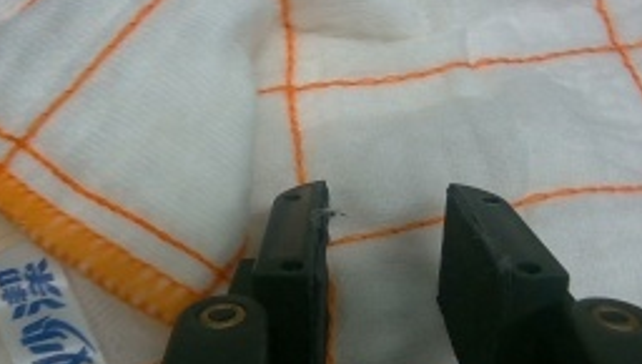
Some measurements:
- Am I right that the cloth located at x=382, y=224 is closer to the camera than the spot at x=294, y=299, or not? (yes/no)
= No
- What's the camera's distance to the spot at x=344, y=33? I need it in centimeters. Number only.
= 14.8
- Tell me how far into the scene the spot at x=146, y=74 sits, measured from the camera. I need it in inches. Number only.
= 4.8
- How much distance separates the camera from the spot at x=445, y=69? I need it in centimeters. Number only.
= 14.4
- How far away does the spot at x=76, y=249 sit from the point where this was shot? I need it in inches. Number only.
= 3.7
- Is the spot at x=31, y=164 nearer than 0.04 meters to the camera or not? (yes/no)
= No
